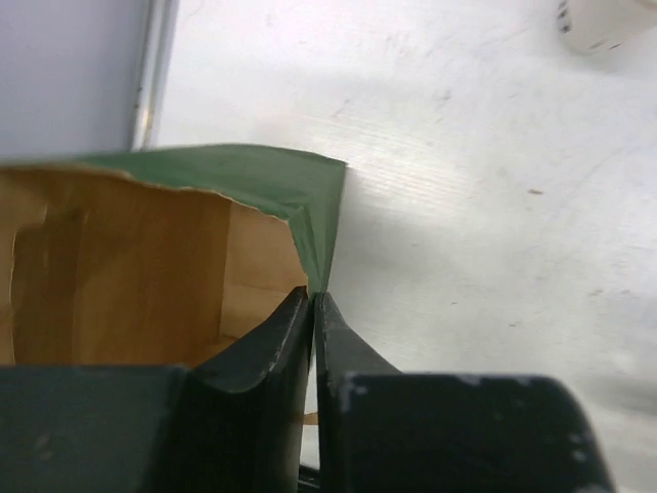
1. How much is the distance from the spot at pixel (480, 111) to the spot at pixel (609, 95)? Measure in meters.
0.113
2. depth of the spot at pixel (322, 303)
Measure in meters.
0.125
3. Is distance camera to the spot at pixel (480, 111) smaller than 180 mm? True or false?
false
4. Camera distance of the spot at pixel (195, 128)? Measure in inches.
16.9
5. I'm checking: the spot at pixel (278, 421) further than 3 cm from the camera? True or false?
true
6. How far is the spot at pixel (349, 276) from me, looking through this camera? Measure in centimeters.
42.2
